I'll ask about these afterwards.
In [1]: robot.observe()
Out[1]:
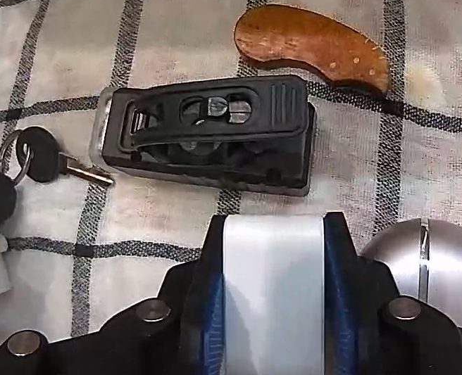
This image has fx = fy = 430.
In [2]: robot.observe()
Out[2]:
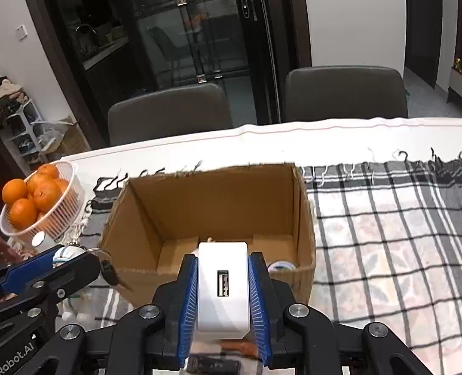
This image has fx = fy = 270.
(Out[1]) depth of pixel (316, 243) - 0.100 metres
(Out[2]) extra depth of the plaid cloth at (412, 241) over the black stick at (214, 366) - 0.106 metres
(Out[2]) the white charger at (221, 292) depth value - 0.109 metres
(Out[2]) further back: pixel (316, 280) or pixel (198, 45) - pixel (198, 45)
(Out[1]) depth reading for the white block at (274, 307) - 0.099 metres
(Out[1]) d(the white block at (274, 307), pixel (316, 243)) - 0.018 metres
